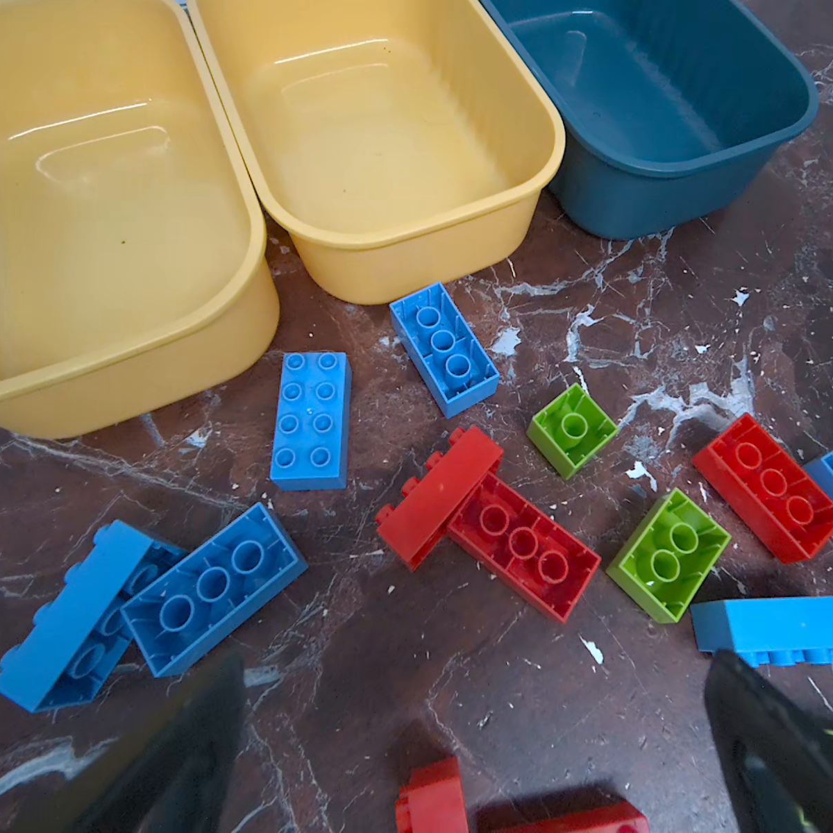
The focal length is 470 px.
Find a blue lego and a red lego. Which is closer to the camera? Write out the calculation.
Blue lego: pixel (53, 669), depth ≈ 17.2 cm
Red lego: pixel (779, 501), depth ≈ 23.2 cm
Compare the depths: 17.2 < 23.2
Closer: blue lego
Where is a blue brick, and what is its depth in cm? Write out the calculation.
Position in the image: (242, 568)
Edges: (185, 558), (238, 625)
Span in the image = √((238 − 185)² + (625 − 558)²) = 85 px
Physical span ≈ 3.6 cm
Depth = focal length × physical span ÷ span in the image = 470 × 3.6 ÷ 85 = 19.9 cm
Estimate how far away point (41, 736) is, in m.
0.190
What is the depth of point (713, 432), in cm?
26.4
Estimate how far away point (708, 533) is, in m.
0.226
